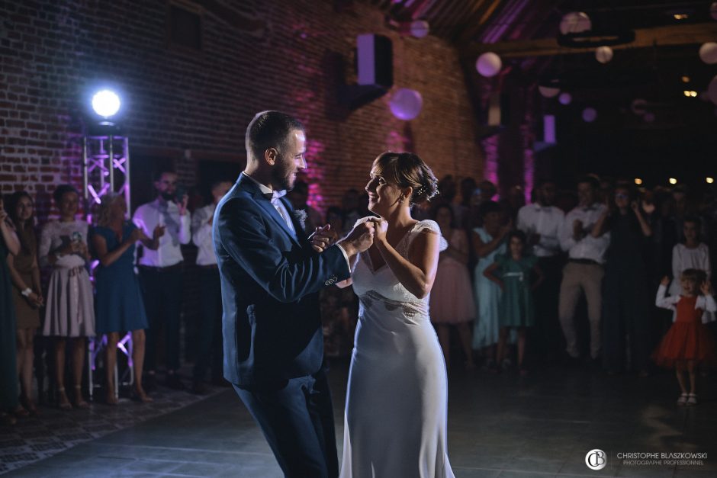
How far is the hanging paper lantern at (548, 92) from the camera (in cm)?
1377.3
